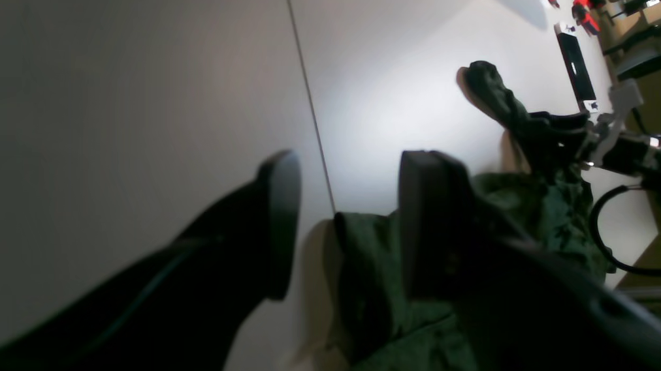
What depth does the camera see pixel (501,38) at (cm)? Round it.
54 cm
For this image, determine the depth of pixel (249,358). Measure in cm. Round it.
20 cm
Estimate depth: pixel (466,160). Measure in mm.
393 mm
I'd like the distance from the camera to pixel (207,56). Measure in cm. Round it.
23 cm
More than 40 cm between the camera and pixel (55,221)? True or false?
False
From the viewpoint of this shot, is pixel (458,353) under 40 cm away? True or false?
True
